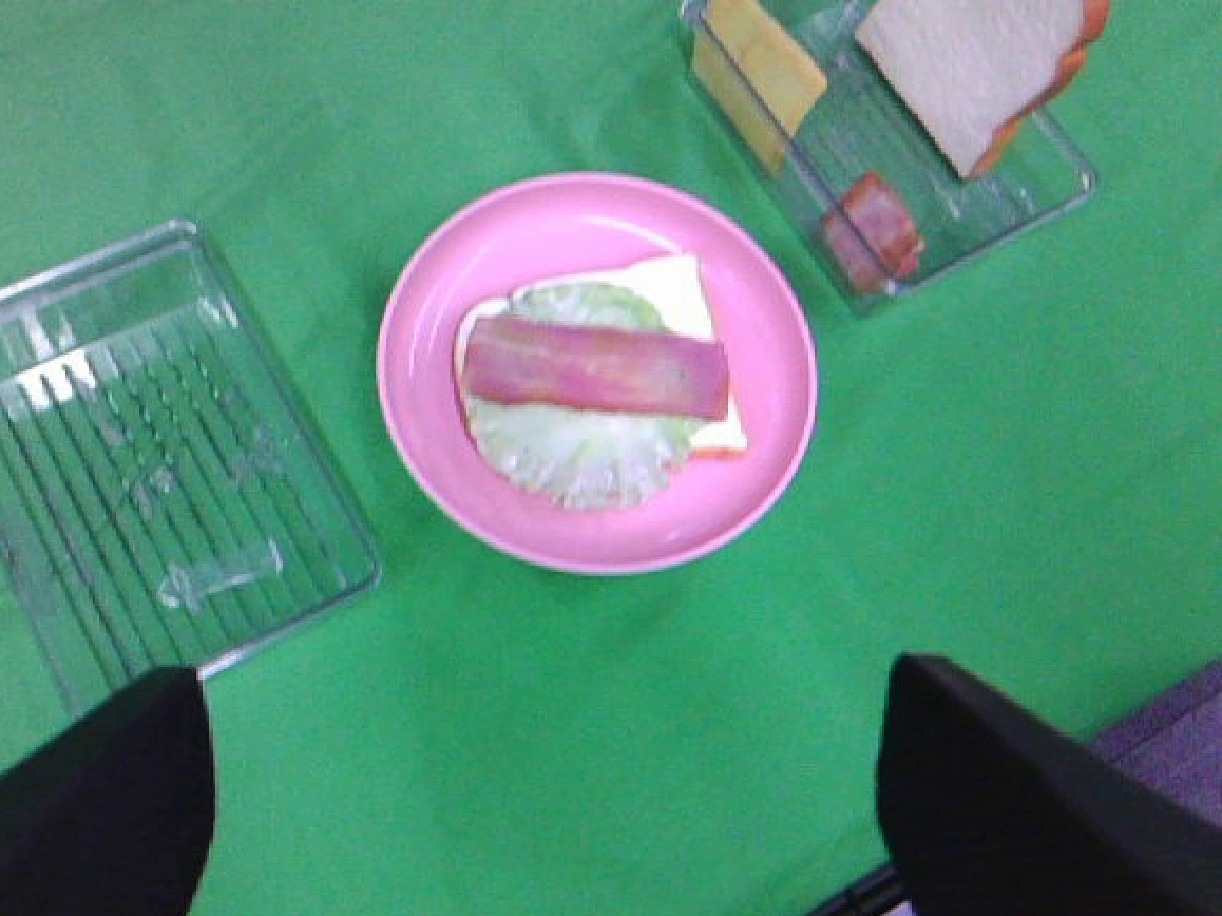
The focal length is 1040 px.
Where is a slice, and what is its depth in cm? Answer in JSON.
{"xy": [971, 64], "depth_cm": 53.9}
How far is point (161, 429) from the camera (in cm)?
50.0
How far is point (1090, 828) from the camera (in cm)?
8.1
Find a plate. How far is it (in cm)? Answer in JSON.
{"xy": [568, 222], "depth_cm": 53.7}
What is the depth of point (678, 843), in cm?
46.8
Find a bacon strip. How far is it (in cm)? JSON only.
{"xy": [520, 359], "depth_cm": 49.5}
